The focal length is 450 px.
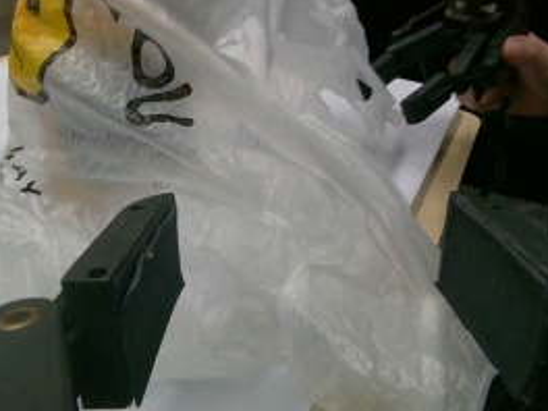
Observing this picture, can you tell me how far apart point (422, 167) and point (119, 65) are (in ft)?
0.98

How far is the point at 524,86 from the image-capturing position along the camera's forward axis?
1.273 feet

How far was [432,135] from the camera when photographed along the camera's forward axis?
47.0cm

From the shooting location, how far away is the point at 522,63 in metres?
0.34

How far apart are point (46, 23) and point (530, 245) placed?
0.732ft

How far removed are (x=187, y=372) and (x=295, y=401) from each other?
0.06 meters

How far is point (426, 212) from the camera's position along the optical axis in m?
0.36

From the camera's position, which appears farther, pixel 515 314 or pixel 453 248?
pixel 453 248

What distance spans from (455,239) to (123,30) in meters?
0.16

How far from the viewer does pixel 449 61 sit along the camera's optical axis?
0.35m

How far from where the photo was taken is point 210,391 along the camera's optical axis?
0.718 ft

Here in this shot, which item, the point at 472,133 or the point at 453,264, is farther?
the point at 472,133

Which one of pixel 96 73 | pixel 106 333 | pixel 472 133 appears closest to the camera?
pixel 106 333

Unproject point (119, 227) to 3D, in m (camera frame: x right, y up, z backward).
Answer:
(-0.030, -0.004, -0.087)

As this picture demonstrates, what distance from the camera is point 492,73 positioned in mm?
346

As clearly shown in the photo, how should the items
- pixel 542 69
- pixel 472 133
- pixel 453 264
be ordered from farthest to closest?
1. pixel 472 133
2. pixel 542 69
3. pixel 453 264

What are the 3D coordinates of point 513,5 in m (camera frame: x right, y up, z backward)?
(0.175, 0.146, -0.326)

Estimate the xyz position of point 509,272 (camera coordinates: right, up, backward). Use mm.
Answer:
(39, -11, -76)

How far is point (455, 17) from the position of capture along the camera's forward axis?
346 mm

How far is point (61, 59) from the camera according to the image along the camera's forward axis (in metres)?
0.20

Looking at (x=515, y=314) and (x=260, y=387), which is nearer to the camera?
(x=515, y=314)

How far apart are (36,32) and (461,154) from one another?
1.282 ft

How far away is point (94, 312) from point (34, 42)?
0.19 m
